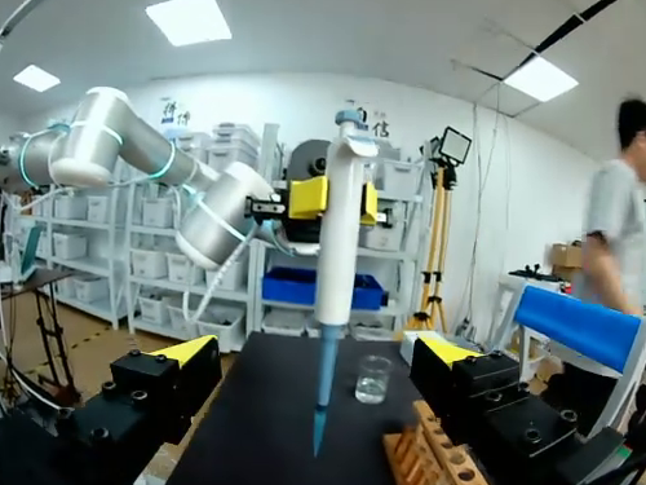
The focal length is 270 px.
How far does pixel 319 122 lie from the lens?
2390 millimetres

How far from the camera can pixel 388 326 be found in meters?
2.368

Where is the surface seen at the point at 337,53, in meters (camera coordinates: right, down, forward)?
(0.140, -1.687, 2.017)

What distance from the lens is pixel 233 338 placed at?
1.853 metres

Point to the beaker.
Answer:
[374,380]

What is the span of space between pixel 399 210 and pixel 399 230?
0.165 metres

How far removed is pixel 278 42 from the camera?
1865 millimetres

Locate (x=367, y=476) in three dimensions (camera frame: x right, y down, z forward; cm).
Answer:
(6.4, 32.4, 27.0)

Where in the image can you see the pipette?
[339, 239]

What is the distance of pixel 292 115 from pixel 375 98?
83.0cm

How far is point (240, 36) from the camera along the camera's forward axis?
176.1cm

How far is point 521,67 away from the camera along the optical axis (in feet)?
4.927

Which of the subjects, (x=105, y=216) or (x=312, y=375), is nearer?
(x=312, y=375)

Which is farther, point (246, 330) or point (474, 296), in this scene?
point (474, 296)

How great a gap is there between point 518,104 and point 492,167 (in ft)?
2.725

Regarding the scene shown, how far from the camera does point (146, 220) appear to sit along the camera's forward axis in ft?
6.311

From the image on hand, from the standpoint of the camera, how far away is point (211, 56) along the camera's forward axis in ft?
6.638

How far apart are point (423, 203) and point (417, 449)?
5.866 feet

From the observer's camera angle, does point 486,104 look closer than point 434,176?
No
